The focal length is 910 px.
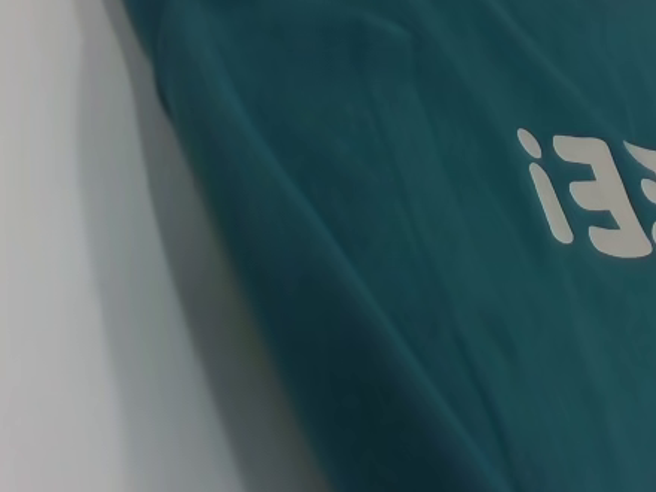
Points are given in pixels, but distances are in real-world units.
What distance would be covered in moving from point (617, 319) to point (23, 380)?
197mm

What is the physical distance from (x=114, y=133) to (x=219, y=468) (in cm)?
9.3

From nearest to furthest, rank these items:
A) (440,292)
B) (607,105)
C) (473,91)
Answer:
(440,292) < (473,91) < (607,105)

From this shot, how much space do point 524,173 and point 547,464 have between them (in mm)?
109

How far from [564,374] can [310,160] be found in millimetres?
103

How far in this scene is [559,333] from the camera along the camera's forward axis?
0.940 feet

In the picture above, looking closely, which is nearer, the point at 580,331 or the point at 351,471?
the point at 351,471

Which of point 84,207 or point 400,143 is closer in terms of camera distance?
point 84,207

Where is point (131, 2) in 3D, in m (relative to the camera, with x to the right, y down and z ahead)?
(-0.056, -0.070, 0.269)

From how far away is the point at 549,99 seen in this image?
355mm

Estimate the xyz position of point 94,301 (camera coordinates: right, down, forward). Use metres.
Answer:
(-0.055, 0.013, 0.217)

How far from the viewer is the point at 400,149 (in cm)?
28.8

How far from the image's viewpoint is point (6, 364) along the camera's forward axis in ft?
0.653

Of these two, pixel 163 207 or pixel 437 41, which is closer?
pixel 163 207

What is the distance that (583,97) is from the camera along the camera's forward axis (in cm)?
37.0

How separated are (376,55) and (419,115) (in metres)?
0.024

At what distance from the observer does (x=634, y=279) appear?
0.324m

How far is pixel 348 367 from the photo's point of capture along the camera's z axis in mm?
218

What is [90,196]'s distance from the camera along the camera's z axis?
0.231 metres

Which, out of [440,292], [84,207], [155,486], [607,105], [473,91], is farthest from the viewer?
[607,105]

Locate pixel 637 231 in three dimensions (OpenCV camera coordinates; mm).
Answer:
(118, -5, 341)

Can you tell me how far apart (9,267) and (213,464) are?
0.211ft

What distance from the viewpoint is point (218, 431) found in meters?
0.216
